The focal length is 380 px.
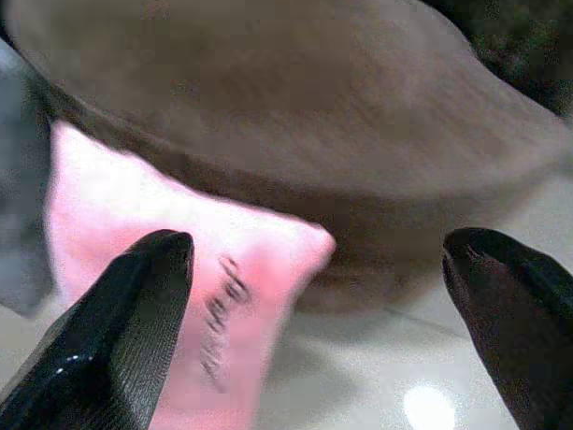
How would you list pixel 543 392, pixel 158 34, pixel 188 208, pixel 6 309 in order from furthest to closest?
pixel 6 309
pixel 158 34
pixel 188 208
pixel 543 392

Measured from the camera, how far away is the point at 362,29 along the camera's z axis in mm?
404

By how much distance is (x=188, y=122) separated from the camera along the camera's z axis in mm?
332

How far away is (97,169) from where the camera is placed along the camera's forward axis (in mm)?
332

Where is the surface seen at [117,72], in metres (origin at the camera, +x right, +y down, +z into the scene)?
(-0.159, -0.133, 0.352)

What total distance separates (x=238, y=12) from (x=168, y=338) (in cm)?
38.3

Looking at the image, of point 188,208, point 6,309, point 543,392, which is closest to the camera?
point 543,392

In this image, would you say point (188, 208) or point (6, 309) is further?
point (6, 309)

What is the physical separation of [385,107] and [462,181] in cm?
9.9

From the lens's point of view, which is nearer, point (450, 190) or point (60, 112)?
point (450, 190)

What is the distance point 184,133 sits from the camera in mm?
333

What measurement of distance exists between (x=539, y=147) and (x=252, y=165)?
30.2 cm

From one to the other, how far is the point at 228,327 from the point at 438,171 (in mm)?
228

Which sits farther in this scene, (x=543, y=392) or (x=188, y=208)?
(x=188, y=208)

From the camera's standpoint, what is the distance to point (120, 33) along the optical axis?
367mm

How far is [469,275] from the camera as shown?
0.090 meters

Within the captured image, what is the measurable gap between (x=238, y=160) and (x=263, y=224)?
0.210 feet

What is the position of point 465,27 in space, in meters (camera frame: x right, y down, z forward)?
(0.242, -0.253, 0.504)

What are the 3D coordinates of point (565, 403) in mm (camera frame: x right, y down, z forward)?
(47, 32, 64)

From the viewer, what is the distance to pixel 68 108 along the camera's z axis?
38.6 centimetres

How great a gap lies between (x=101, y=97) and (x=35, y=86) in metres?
0.128

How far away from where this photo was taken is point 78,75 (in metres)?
0.366

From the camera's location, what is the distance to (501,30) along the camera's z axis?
42.9 cm
